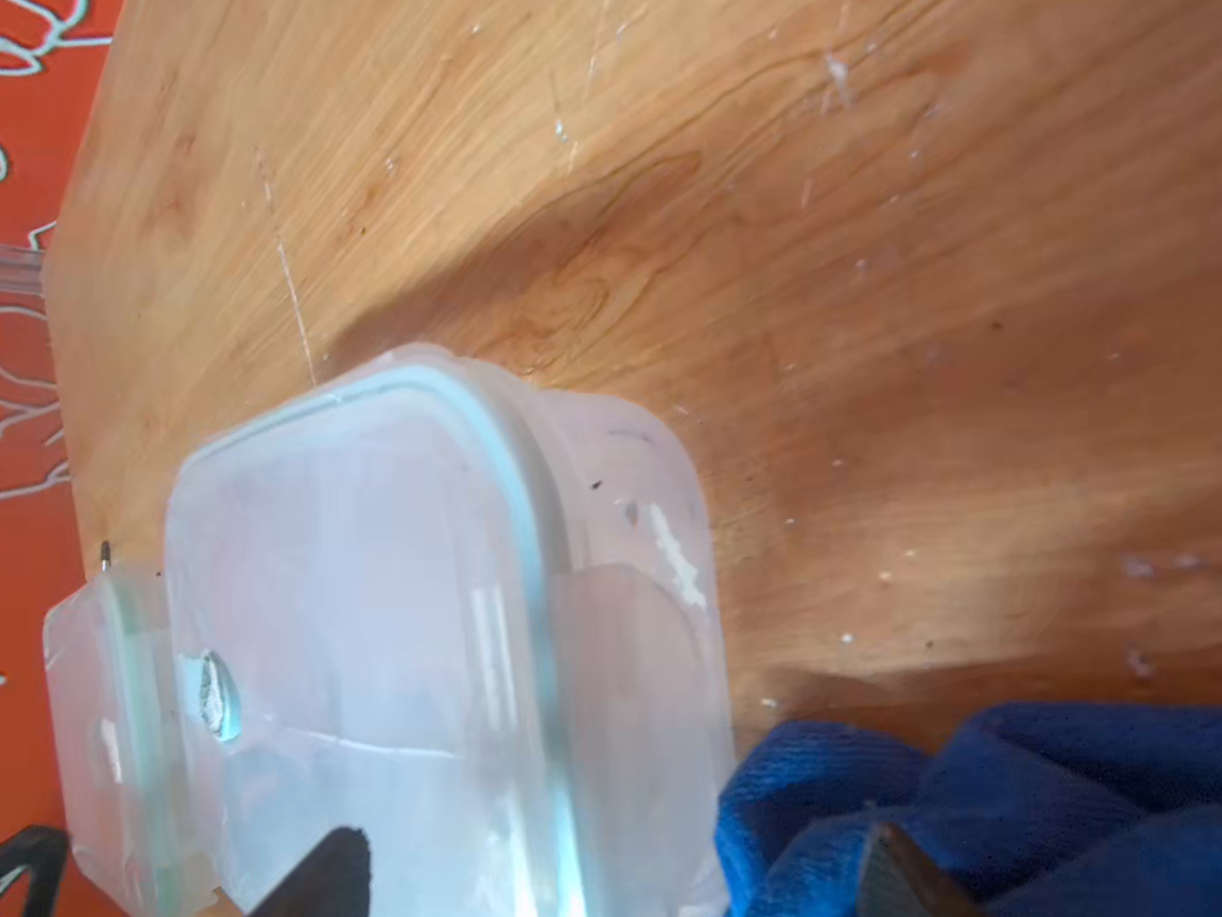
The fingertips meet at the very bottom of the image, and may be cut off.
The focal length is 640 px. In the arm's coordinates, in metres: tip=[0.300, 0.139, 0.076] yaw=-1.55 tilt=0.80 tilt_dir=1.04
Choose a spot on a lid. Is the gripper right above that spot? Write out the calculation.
Lid: pixel (115, 717)
Going straight down, the gripper lands at: (773, 748)
Error right in the image ≈ -0.298 m
Error up in the image ≈ -0.059 m (measured parallel to the ground, though from here the point appears above the landing spot)
Image right, in the arm's axes = (cos(yaw), sin(yaw)) = (cos(-1.55), sin(-1.55)) = (0.021, -1.000)
Image up, in the arm's axes = (-sin(yaw), cos(yaw)) = (1.000, 0.021)
Move = error right * image right + error up * image up = -0.298 * (0.021, -1.000) + (-0.059) * (1.000, 0.021) = (-0.065, 0.297) m
Target = tip + move = (0.300, 0.139) + (-0.065, 0.297) = (0.235, 0.436) m
Distance to move = sqrt((-0.065)^2 + 0.297^2) = 0.304 m
Lined up (within 0.02 m)? 0.304 >= 0.02, so no
